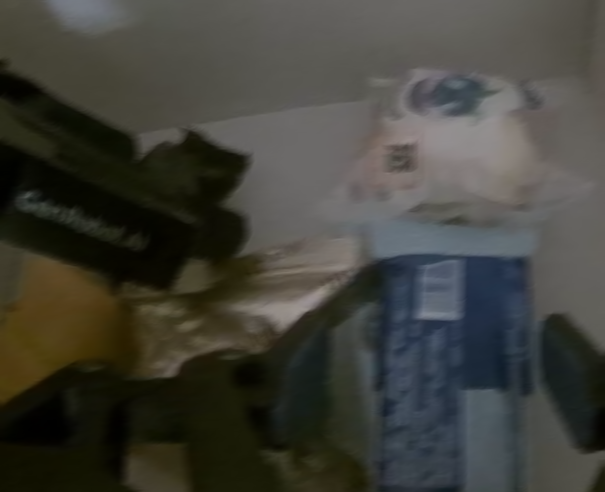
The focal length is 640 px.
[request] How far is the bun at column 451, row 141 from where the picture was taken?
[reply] About 189 millimetres
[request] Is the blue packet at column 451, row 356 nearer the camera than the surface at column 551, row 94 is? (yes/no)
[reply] Yes
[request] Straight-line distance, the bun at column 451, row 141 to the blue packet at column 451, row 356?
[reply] About 73 millimetres
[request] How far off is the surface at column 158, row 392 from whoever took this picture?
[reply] About 88 millimetres
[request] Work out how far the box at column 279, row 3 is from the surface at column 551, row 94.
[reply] About 123 millimetres
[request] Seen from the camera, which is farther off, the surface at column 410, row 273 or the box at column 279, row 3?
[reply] The box at column 279, row 3
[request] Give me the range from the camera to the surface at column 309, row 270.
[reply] About 191 millimetres
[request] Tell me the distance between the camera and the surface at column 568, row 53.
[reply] About 247 millimetres
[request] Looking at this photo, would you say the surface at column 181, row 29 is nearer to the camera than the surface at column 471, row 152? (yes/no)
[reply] No
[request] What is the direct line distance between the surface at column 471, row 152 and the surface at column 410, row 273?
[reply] About 50 millimetres
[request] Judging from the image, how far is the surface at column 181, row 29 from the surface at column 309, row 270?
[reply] About 123 millimetres
